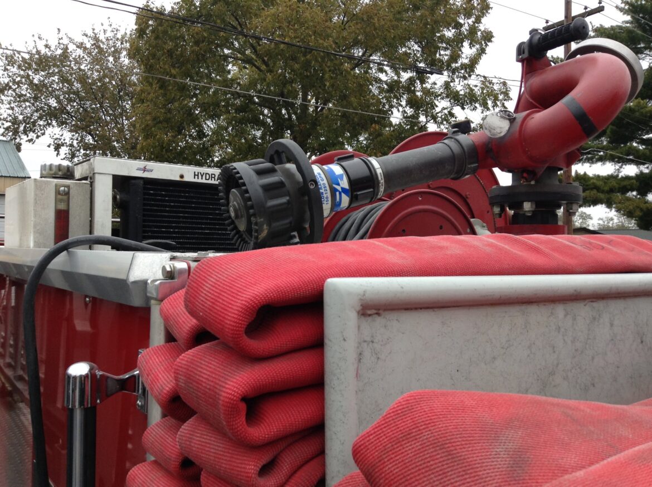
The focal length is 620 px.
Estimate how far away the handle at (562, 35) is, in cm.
128.5
